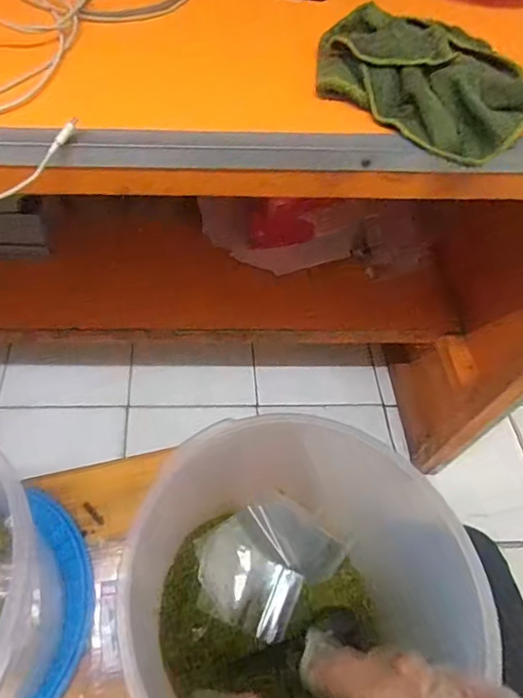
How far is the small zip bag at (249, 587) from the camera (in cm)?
53.3
